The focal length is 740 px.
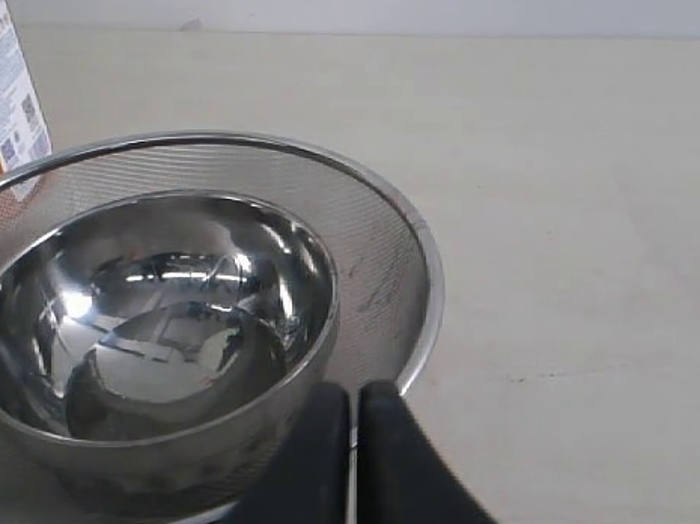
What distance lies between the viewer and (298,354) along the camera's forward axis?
0.308 meters

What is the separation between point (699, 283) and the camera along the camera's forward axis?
1.264 ft

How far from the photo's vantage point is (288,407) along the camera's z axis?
26.2 centimetres

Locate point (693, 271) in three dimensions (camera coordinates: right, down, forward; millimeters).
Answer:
(182, 5, 393)

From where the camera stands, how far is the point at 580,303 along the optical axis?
0.377 metres

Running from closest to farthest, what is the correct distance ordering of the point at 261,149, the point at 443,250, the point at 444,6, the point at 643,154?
1. the point at 261,149
2. the point at 443,250
3. the point at 643,154
4. the point at 444,6

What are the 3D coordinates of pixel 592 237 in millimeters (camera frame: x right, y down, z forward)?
(137, -14, 419)

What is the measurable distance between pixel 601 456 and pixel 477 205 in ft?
0.604

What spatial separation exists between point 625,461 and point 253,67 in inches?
17.37

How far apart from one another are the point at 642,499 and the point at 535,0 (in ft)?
1.473

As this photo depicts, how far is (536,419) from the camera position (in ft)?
1.056

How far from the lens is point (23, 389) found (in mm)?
291

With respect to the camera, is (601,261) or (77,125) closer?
(601,261)

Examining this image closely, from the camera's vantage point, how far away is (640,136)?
0.504 meters

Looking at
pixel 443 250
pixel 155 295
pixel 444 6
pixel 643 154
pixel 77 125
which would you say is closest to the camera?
pixel 155 295

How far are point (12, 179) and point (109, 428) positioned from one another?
13.5cm

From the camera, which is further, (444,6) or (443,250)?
(444,6)

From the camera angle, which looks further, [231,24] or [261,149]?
[231,24]

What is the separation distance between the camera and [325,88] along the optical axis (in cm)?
58.0

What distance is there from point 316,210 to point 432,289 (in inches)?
4.31

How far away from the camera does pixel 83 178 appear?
367 mm

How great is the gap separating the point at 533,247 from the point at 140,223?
21.2 centimetres

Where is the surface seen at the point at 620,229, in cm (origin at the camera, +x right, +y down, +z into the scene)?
(15.5, -1.9, 42.4)
